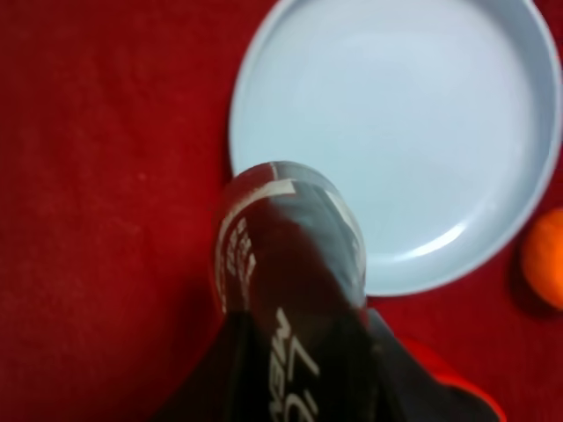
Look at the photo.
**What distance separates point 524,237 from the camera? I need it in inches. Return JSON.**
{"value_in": 15.2}

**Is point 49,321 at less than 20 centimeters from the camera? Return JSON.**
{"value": false}

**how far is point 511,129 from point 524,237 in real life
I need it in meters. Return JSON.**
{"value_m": 0.080}

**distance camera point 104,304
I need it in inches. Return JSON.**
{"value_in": 13.3}

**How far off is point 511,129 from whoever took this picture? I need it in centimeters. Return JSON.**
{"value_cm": 36.3}

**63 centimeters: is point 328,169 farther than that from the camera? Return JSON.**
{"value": false}

